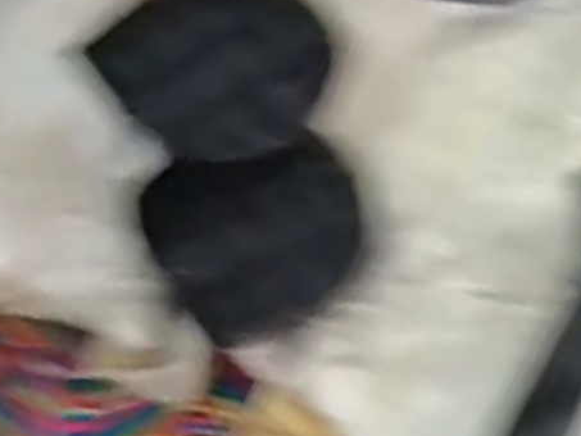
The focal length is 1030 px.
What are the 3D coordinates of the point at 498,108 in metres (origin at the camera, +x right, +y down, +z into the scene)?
(0.100, -0.053, 0.500)

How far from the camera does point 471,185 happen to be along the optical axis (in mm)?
478

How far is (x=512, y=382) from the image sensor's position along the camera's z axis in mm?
425

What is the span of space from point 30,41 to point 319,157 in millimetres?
133

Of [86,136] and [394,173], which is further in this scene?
[394,173]

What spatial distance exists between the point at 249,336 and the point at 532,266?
5.20 inches

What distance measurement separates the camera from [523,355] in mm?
433

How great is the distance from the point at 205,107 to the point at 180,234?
5.9 cm

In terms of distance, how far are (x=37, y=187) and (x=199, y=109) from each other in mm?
75

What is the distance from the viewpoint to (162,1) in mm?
444

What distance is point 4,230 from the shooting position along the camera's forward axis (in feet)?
1.366

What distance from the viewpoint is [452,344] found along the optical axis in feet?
1.436

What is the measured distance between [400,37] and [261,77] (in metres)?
0.096

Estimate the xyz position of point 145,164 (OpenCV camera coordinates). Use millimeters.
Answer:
(-60, -22, 427)

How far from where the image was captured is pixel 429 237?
0.464m

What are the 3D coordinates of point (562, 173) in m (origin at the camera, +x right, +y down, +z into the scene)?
(0.127, -0.020, 0.481)

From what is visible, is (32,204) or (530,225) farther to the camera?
(530,225)

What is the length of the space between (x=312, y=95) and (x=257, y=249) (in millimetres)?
75

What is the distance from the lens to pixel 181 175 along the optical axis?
41.8cm

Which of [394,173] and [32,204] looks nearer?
[32,204]

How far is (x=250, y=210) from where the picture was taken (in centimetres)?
43.2
